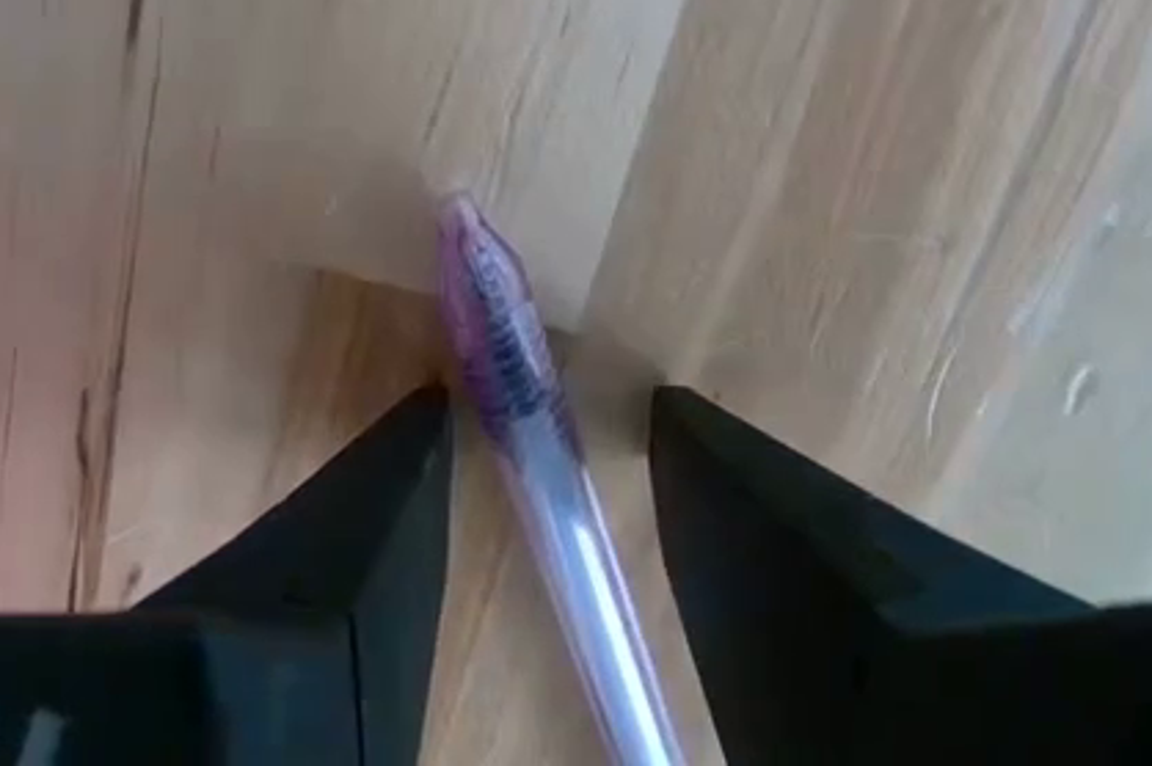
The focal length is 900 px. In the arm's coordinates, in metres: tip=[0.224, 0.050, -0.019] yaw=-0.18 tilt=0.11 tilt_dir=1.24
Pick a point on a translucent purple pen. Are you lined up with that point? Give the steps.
Translucent purple pen: pixel (519, 381)
Going straight down, the gripper lands at: (563, 423)
Error right in the image ~ -0.005 m
Error up in the image ~ 0.007 m
Image right, in the arm's axes = (cos(yaw), sin(yaw)) = (cos(-0.18), sin(-0.18)) = (0.984, -0.179)
Image up, in the arm's axes = (-sin(yaw), cos(yaw)) = (0.179, 0.984)
Move = error right * image right + error up * image up = -0.005 * (0.984, -0.179) + 0.007 * (0.179, 0.984) = (-0.004, 0.008) m
New position = tip + move = (0.224, 0.050) + (-0.004, 0.008) = (0.220, 0.058) m
Distance to move = sqrt((-0.004)**2 + 0.008**2) = 0.009 m
Lined up (within 0.02 m)? 0.009 < 0.02, so yes
